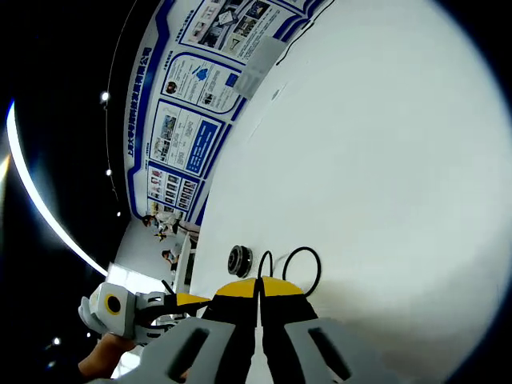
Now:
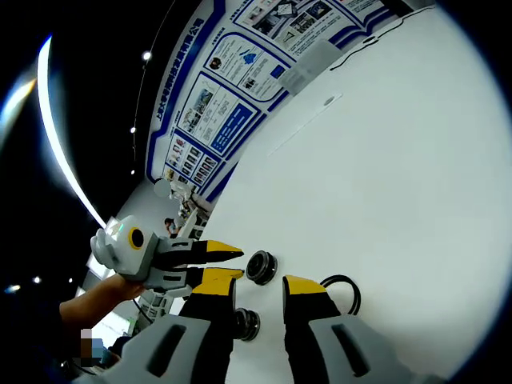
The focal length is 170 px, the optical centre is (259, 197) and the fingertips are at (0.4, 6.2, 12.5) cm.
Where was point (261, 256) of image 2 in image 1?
[236, 250]
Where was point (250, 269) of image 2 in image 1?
[229, 264]
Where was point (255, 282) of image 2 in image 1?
[236, 275]
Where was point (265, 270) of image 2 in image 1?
[241, 262]
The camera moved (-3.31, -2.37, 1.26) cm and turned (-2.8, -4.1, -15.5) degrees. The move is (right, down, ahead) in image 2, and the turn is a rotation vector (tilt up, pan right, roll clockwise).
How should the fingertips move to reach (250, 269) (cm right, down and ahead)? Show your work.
In image 1: (229, 264)
Lens distortion: small
Corrected for the turn = (229, 264) rotated by (2.8, 4.1, 15.5) degrees = (227, 245)
Parallax in y = 245 − 269 = -24 px
Pixels from centre = 245 − 197 = 48 px
Depth = (focal length × move down − pixels from centre × move ahead) ÷ parallax = (170 × (-2.37) − 48 × 1.26) ÷ (-24) = (-402.9 − 60.48) ÷ (-24) = -463.38 ÷ (-24) = 19.3 cm
Right of the camera ≈ -1.1 cm
Down from the camera ≈ 8.7 cm
From the fingertips = (right, down, depth) − fingertips = (-1.1, 8.7, 19.3) − (0.4, 6.2, 12.5) = (-1.5, 2.5, 6.8) cm
Between the fingers? no
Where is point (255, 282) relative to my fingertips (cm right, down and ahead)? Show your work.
In image 1: (236, 275)
Lens distortion: too large to triangulate
Estimated depth ≈ 19.6 cm
Right of the camera ≈ -0.5 cm
Down from the camera ≈ 10.8 cm
From the fingertips = (right, down, depth) − fingertips = (-0.5, 10.8, 19.6) − (0.4, 6.2, 12.5) = (-0.9, 4.6, 7.1) cm
Between the fingers? no
